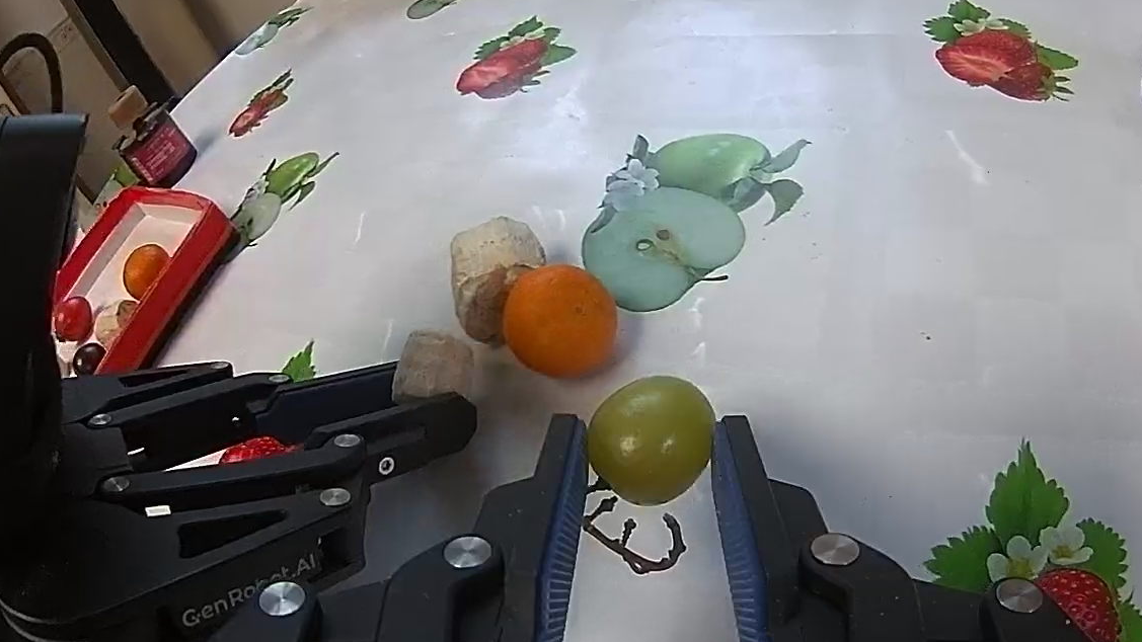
Query: I want to know how far the small red jar near (157, 153) is from the bare stem near (638, 562).
[a] 288 mm
[b] 498 mm
Result: [b] 498 mm
Query: Could a parallel gripper set to 66 mm close around the green round fruit?
[a] No
[b] Yes
Result: [b] Yes
